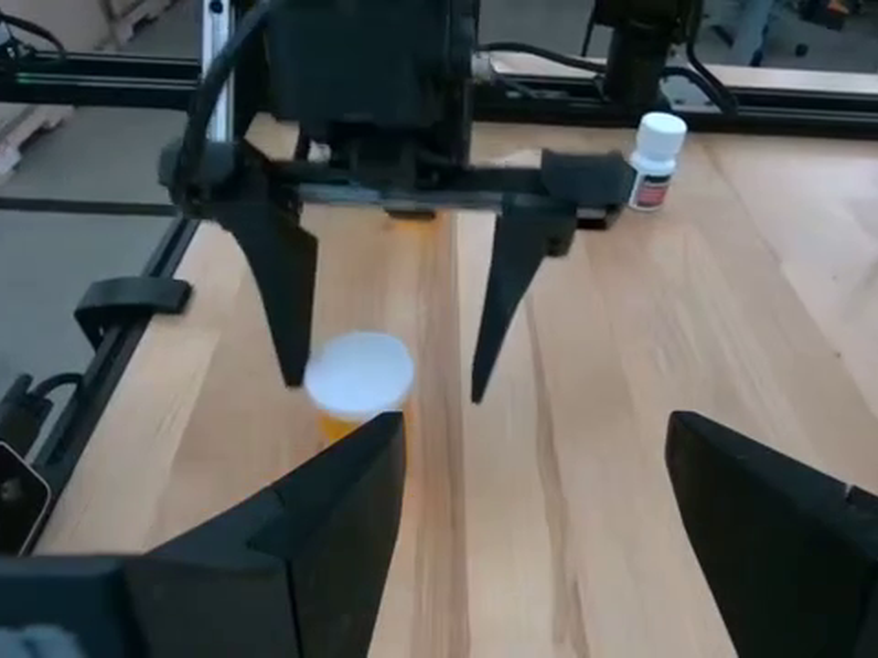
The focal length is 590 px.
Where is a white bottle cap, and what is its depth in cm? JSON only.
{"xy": [661, 128], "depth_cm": 42.4}
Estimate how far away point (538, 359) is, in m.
0.345
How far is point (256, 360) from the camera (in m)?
0.329
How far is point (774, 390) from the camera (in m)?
0.339
